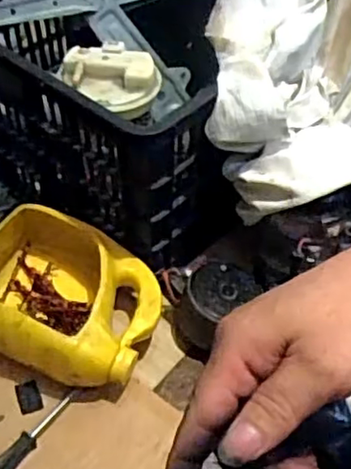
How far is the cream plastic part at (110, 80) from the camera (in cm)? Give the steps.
Opposite edges: (68, 50), (156, 97)
Physical span ≈ 11.8 cm
Span in pixels = sqrt((156 - 68)^2 + (97 - 50)^2) = 100 px
Focal length ≈ 630 px
Depth = focal length * physical span / span in pixels = 630 * 11.8 / 100 = 74.3 cm
